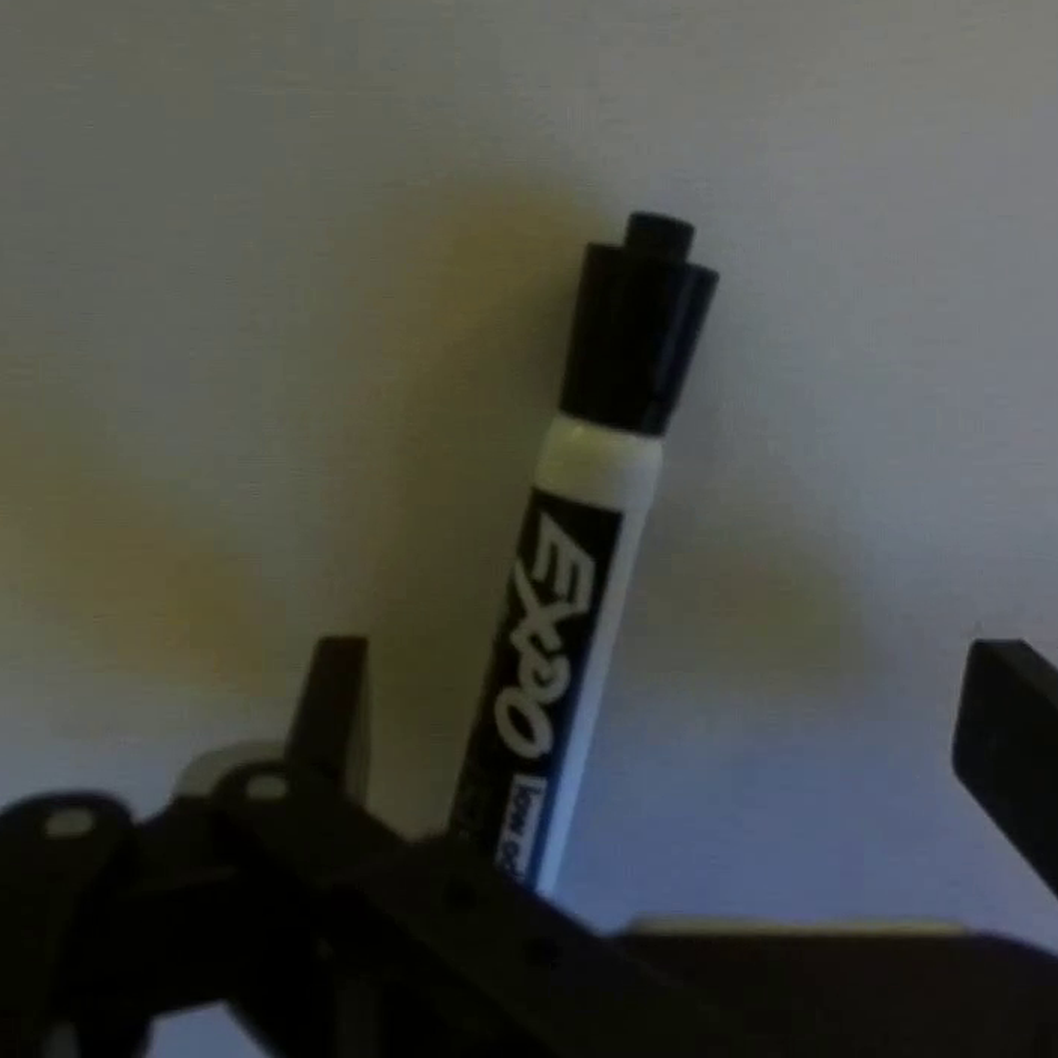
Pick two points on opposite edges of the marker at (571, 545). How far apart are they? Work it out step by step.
True size: about 1.6 cm
Edges: (521, 532), (632, 562)
Apparent size = sqrt((632 - 521)^2 + (562 - 532)^2) = 115 px
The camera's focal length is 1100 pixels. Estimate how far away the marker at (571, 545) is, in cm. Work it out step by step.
Depth = focal length * true size / apparent size = 1100 * 1.6 / 115 = 15.3 cm
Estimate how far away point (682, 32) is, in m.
0.149
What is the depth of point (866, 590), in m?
0.167
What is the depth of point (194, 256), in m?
0.153
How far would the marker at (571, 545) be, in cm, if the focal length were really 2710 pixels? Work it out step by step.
Depth = focal length * true size / apparent size = 2710 * 1.6 / 115 = 37.7 cm
